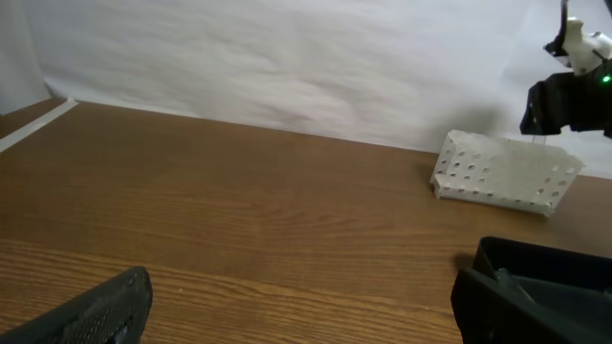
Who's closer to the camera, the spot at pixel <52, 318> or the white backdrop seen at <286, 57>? the spot at pixel <52, 318>
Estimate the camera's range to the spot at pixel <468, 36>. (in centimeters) 52.7cm
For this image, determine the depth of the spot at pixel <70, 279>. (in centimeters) 28.4cm
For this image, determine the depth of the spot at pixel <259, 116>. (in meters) 0.634m
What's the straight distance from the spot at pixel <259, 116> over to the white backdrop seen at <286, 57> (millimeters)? 129mm
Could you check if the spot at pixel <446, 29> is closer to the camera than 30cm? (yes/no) no
